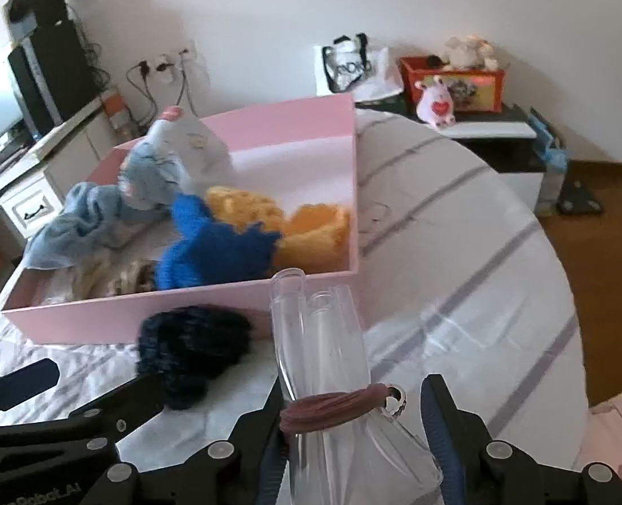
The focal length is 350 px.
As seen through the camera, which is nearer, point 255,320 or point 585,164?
point 255,320

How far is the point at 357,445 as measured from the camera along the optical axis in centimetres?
8.8

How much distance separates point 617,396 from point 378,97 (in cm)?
115.7

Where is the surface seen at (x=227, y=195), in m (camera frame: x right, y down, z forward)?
(-0.055, -0.038, 0.222)

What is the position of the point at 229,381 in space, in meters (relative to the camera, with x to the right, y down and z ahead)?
(-0.047, 0.070, 0.183)

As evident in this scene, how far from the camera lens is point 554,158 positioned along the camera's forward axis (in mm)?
1086

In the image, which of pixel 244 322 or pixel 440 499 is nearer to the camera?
pixel 440 499

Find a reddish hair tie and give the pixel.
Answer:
(331, 413)

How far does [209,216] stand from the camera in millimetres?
210

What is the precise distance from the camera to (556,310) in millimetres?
173

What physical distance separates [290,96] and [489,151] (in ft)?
2.659

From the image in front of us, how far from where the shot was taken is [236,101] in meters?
1.357

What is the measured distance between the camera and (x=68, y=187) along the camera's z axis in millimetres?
1021

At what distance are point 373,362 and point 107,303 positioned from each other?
157 millimetres

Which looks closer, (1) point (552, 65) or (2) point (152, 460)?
(2) point (152, 460)

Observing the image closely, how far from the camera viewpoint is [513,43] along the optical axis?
1103 millimetres

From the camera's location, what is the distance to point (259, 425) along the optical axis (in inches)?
3.38

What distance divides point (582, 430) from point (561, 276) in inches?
4.26
